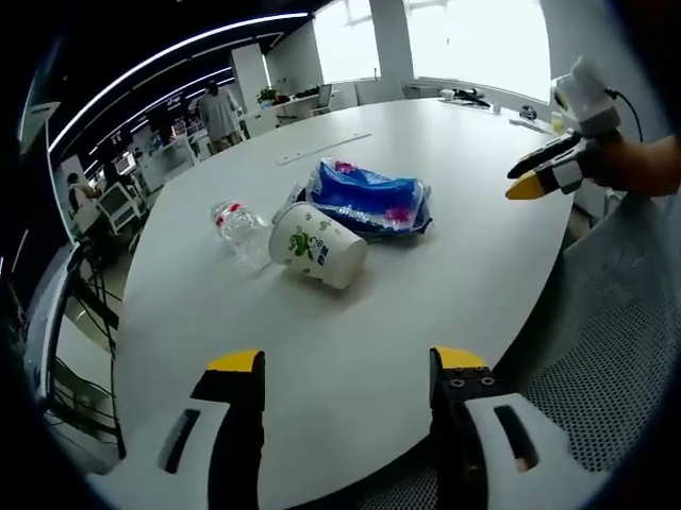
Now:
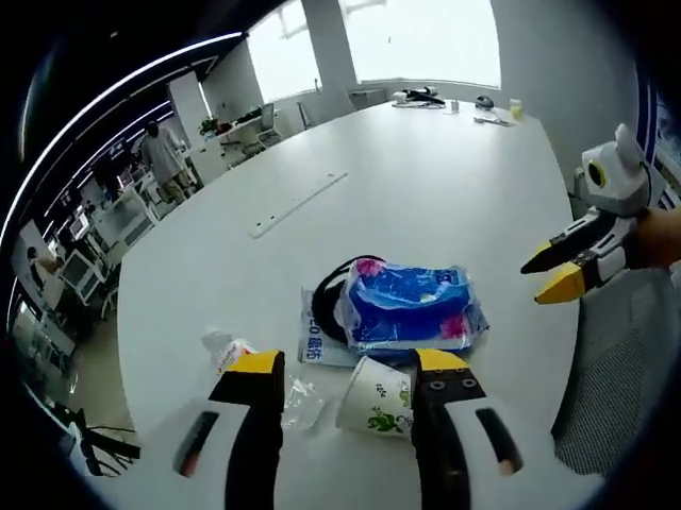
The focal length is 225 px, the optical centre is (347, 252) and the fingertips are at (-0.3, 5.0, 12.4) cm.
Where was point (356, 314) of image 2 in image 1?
[319, 183]
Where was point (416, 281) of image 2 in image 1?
[379, 180]
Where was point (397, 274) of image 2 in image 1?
[365, 174]
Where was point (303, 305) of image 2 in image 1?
[293, 192]
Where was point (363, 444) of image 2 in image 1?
[295, 286]
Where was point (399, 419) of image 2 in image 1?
[312, 240]
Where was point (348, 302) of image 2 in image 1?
[317, 175]
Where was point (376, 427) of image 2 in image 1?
[294, 248]
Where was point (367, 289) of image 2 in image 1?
[335, 170]
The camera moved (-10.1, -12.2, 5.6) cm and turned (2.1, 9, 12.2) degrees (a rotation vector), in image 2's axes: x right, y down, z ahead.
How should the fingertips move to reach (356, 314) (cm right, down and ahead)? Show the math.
In image 1: (319, 183)
Lens distortion: small
With the camera's turn undone = (319, 183) rotated by (-2.1, -9, -12.2) degrees = (269, 201)
Disparity in y = 201 − 314 = -113 px
Pixels from centre = 201 − 252 = -51 px
Depth = (focal length × move down − pixels from centre × move ahead) / disparity = (225 × (-12.2) − (-51) × 5.6) / (-113) = (-2745 − (-285.6)) / (-113) = -2459.4 / (-113) = 21.8 cm
Right of the camera ≈ 0.9 cm
Down from the camera ≈ 6.2 cm
From the fingertips = (right, down, depth) − fingertips = (0.9, 6.2, 21.8) − (-0.3, 5.0, 12.4) = (1.2, 1.2, 9.4) cm
Would the fingertips close on that exact spot? no
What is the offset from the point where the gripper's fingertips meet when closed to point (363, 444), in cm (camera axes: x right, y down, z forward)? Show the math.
In image 1: (295, 286)
Lens distortion: too large to triangulate
Estimated depth ≈ 15.9 cm
Right of the camera ≈ 1.6 cm
Down from the camera ≈ 18.9 cm
From the fingertips = (right, down, depth) − fingertips = (1.6, 18.9, 15.9) − (-0.3, 5.0, 12.4) = (1.9, 13.9, 3.5) cm
Would the fingertips close on that exact spot? no
